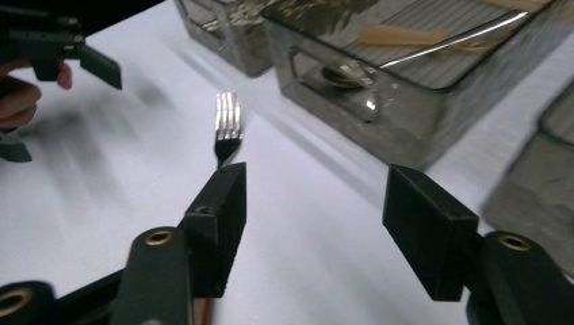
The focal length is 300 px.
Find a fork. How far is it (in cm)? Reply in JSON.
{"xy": [228, 118], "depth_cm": 27.0}
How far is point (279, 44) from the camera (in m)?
0.224
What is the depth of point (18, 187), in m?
0.263
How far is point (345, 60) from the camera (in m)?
0.174
